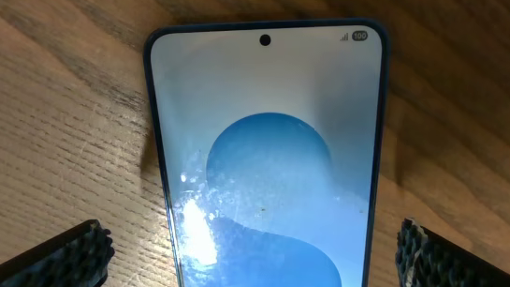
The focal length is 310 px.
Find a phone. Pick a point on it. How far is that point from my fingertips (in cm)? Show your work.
Where the fingertips would meet: pixel (253, 242), depth ≈ 9.5 cm
Phone: pixel (268, 88), depth ≈ 9.9 cm
Forward = object depth - fingertip depth = 9.9 - 9.5 = 0.4 cm
Right of the fingertips ≈ 0.5 cm
Down from the fingertips ≈ -4.9 cm
Total distance = √(forward² + right² + down²) = √(0.4² + 0.5² + (-4.9)²) = 4.9 cm
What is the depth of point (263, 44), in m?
0.095
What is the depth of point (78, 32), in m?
0.098
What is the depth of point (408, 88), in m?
0.105
